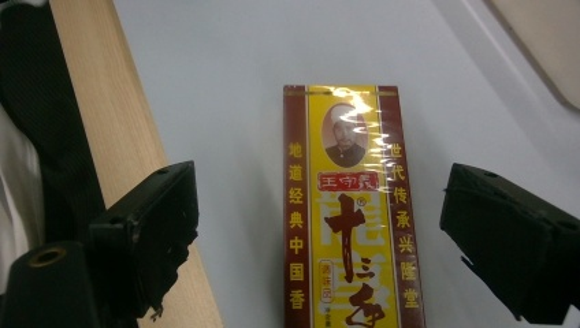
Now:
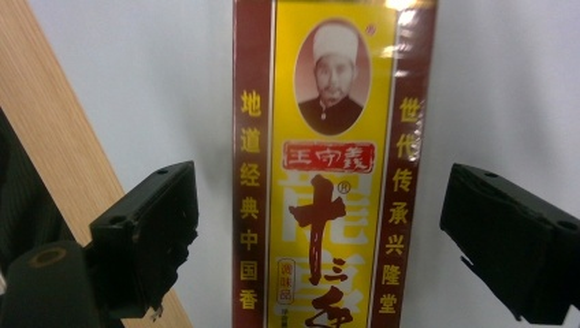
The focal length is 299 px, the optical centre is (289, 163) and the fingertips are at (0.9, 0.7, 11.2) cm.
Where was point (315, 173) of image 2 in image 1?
[340, 193]
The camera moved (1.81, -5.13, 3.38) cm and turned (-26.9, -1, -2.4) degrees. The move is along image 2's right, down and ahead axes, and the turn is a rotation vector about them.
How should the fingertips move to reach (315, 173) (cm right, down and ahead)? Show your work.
Same point in image 1: (340, 193)
Lens distortion: small
Corrected for the turn = (340, 193) rotated by (26.9, 1, 2.4) degrees = (351, 50)
Disparity in y = 50 - 173 = -123 px
Pixels from centre = 50 - 163 = -113 px
Depth = (focal length · move down - pixels from centre · move ahead) / disparity = (299 · (-5.13) - (-113) · 3.38) / (-123) = (-1533.87 - (-381.94)) / (-123) = -1151.93 / (-123) = 9.4 cm
Right of the camera = (x - centre x) · depth / focal length = (315 - 289) · 9.4 / 299 = 0.8 cm
Down from the camera = (y - centre y) · depth / focal length = (173 - 163) · 9.4 / 299 = 0.3 cm
Offset = (right, down, depth) - fingertips = (0.8, 0.3, 9.4) - (0.9, 0.7, 11.2) = (-0.1, -0.4, -1.8) cm
Is that point where the fingertips would close? yes
